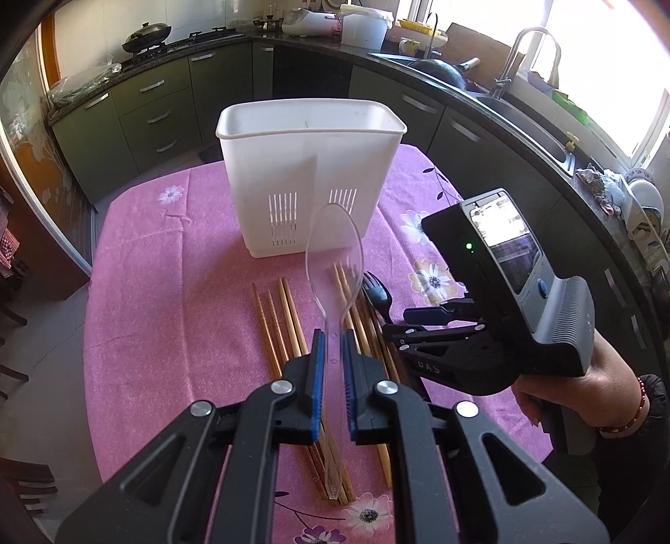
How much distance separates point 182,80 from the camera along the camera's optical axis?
3.125 feet

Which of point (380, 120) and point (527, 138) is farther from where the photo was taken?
point (527, 138)

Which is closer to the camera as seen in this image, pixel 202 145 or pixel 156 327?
pixel 156 327

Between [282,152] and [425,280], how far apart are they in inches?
8.49

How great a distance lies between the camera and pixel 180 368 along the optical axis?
209mm

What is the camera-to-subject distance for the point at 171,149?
4.215 feet

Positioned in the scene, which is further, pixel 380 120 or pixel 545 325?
pixel 380 120

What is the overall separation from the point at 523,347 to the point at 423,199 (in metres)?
0.318

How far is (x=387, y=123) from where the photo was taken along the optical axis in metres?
0.197

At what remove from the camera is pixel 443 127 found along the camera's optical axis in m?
0.619

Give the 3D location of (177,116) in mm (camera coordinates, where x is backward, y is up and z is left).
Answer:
(-1129, 957, 936)

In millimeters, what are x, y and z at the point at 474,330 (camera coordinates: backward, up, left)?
(-148, -36, -93)

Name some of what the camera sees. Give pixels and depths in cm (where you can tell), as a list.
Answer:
- clear plastic spoon (335, 268)
- white slotted utensil holder (310, 168): 18.7 cm
- sink (524, 121): 66.3 cm

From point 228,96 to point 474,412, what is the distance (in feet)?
5.954

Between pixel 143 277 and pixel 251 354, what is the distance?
0.171 meters

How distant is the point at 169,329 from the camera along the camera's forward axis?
0.745 feet

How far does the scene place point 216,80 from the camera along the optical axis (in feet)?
3.606

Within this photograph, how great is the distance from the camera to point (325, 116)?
0.660 ft
